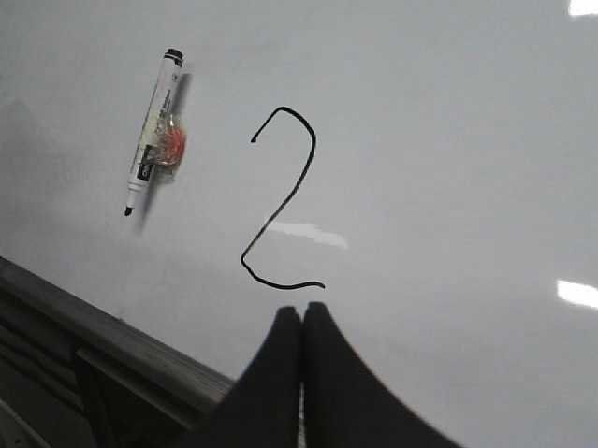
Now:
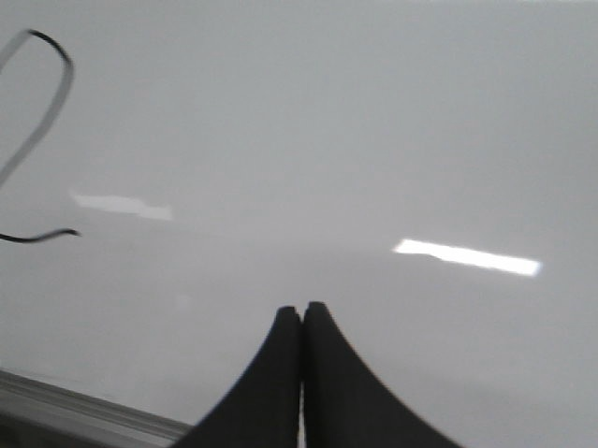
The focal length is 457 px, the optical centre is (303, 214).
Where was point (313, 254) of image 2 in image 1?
[556, 340]
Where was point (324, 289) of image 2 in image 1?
[568, 379]
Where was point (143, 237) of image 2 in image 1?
[376, 297]
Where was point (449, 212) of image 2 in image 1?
out of view
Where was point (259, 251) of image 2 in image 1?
[494, 327]
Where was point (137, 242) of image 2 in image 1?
[370, 301]
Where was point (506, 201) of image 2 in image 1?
out of view
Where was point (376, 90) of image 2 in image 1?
out of view
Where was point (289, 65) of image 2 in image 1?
[534, 144]
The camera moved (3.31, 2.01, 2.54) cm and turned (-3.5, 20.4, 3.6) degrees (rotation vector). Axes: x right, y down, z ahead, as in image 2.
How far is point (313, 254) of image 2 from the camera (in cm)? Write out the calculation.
Same point in image 1: (556, 340)
Lens distortion: small
Without the rotation = (556, 340) rotated by (3.5, -20.4, -3.6) degrees = (375, 288)
Shift in x = 375 − 313 = 62 px
Pixels from centre = 375 − 303 = 72 px
Depth = (focal length × move right − pixels from centre × move ahead) / shift = (457 × 3.31 − 72 × 2.54) / 62 = (1512.67 − 182.88) / 62 = 1329.79 / 62 = 21.4 cm
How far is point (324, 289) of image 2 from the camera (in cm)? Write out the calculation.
Same point in image 1: (568, 379)
Lens distortion: small
Without the rotation = (568, 379) rotated by (3.5, -20.4, -3.6) degrees = (386, 320)
Shift in x = 386 − 324 = 62 px
Pixels from centre = 386 − 303 = 83 px
Depth = (focal length × move right − pixels from centre × move ahead) / shift = (457 × 3.31 − 83 × 2.54) / 62 = (1512.67 − 210.82) / 62 = 1301.85 / 62 = 21.0 cm
